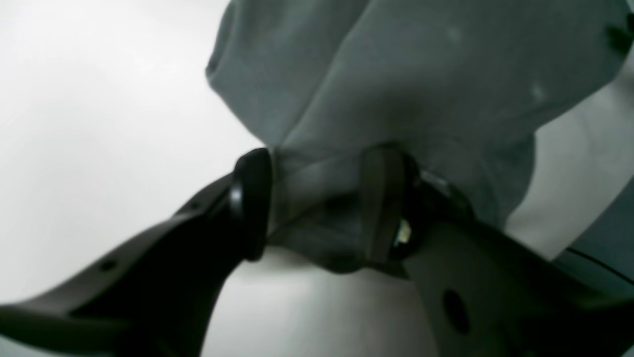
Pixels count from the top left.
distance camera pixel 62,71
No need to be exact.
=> 12 centimeters
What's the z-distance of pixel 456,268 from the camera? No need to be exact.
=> 7 centimeters
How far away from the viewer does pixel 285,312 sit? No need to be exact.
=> 20 centimeters
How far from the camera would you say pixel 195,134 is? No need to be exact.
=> 14 centimeters
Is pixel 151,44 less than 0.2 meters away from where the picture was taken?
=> Yes
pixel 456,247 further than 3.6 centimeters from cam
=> Yes
